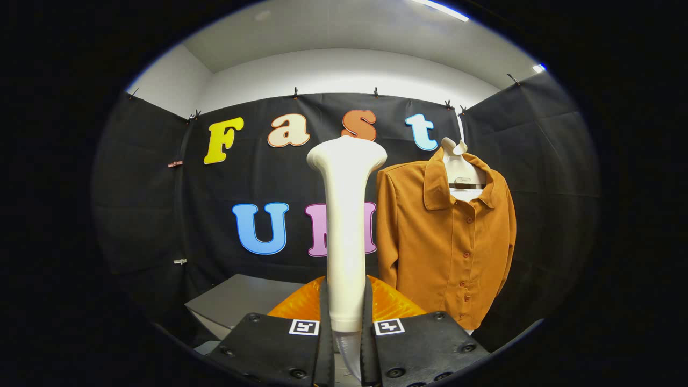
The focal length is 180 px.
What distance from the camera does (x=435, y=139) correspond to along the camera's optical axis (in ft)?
3.12

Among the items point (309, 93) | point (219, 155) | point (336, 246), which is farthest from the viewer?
point (309, 93)

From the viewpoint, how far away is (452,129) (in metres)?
0.99

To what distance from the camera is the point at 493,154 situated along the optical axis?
2.464 ft

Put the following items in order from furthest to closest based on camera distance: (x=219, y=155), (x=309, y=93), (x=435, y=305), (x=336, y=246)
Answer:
(x=309, y=93) > (x=219, y=155) > (x=435, y=305) > (x=336, y=246)

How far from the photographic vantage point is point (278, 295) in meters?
0.43

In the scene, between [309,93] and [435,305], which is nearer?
[435,305]

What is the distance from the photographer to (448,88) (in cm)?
101.8

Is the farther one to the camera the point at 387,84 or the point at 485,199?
the point at 387,84

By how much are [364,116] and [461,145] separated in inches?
27.49

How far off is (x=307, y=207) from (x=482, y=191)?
0.75m

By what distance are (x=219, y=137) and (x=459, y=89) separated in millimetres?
1933

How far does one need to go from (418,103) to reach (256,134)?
1068 mm

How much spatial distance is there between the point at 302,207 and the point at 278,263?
0.37 m

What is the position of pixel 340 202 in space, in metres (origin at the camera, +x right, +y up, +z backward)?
(-0.006, -0.002, -0.135)

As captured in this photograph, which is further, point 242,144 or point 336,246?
point 242,144

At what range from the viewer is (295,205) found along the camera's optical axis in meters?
0.86

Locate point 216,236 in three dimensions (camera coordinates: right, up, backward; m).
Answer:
(-0.743, -0.230, -0.770)

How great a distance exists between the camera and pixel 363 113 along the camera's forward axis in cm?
91.2

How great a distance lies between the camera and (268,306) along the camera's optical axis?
1.175 ft

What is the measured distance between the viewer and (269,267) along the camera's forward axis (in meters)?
0.82

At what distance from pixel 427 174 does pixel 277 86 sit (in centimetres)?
115.9

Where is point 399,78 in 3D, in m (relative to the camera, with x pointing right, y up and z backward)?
(0.391, 1.062, -0.981)
